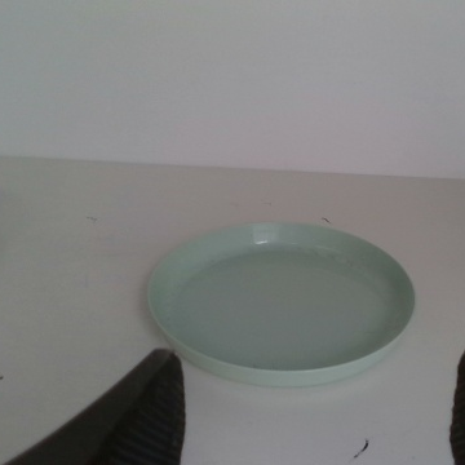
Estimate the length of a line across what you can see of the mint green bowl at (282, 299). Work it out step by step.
True size ≈ 18.0 cm
Opposite edges: (150, 304), (412, 304)
Size in pixels = 412 − 150 = 262 px
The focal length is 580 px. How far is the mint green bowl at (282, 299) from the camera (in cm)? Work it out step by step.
Depth = focal length × true size ÷ size in pixels = 580 × 18.0 ÷ 262 = 39.8 cm
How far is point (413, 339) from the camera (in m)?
0.397
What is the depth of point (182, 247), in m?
0.455
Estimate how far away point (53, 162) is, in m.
0.637
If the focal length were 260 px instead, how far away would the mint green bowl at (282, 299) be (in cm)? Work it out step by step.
Depth = focal length × true size ÷ size in pixels = 260 × 18.0 ÷ 262 = 17.9 cm
